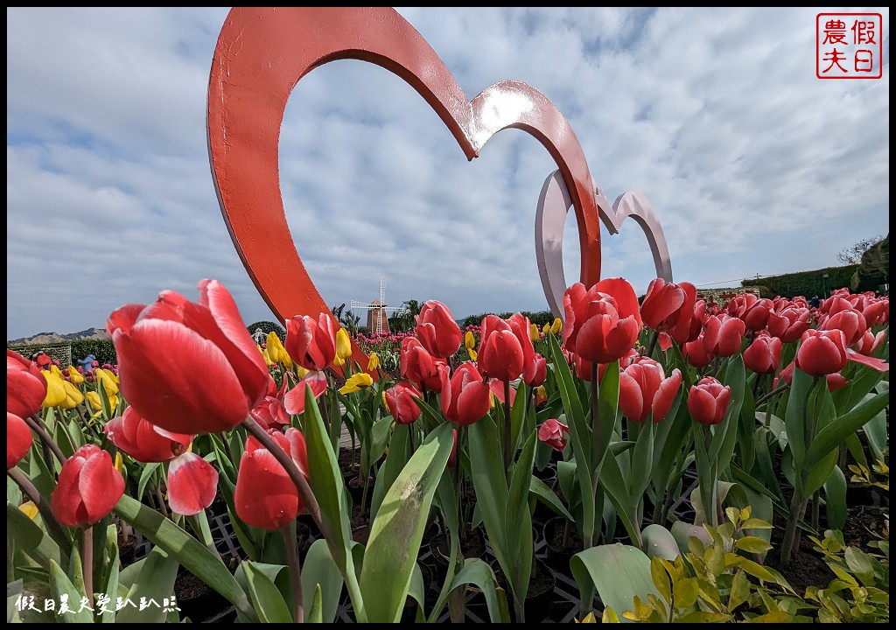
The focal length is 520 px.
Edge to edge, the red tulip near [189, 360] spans 56 mm.
